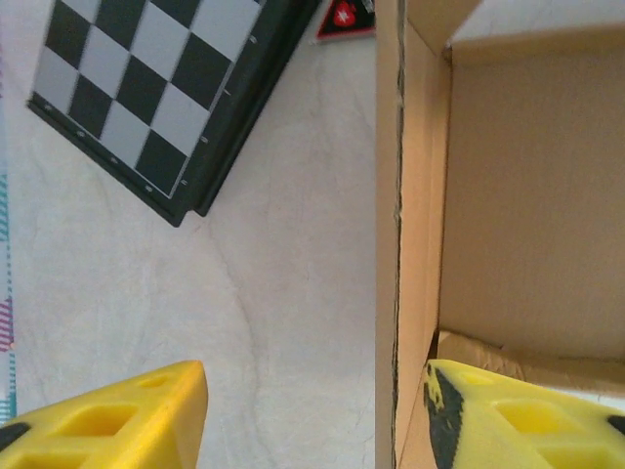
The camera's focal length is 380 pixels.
camera to the point at (367, 202) distance pls
I need it in centimeters. Answer in a sentence.
The photo places the point at (367, 202) at a depth of 30.1 centimetres.
In the actual world, the point at (367, 202) is how far from the point at (88, 185)? I need it in centimeters. Answer in a sentence.
The real-world distance between the point at (367, 202) and the point at (88, 185) is approximately 29.0 centimetres.
What is the direct line distance between the point at (615, 187) and the point at (230, 163)? I need it in centimeters. Answer in a sentence.
The estimated distance from the point at (230, 163) to the point at (615, 187) is 27.7 centimetres.
